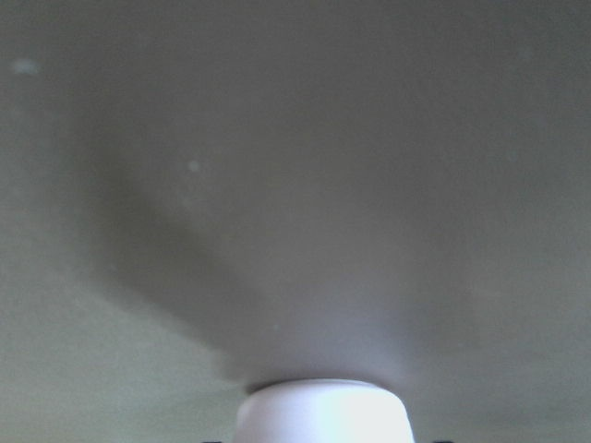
Is the surface at (203, 409) set back farther from the camera than the surface at (331, 388)?
Yep

is the surface at (558, 371) closer than 12 in to the camera
Yep

I want to know how far the surface at (331, 388) is from the surface at (519, 217).
3.5 in

